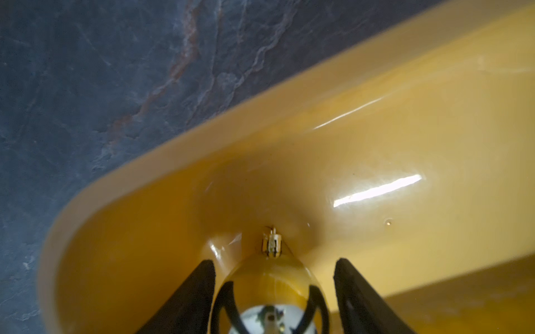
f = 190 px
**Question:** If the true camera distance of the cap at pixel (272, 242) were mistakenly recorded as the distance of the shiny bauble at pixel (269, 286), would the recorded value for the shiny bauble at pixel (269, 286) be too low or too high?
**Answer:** Too high.

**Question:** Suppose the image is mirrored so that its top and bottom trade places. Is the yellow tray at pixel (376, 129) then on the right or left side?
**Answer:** Right.

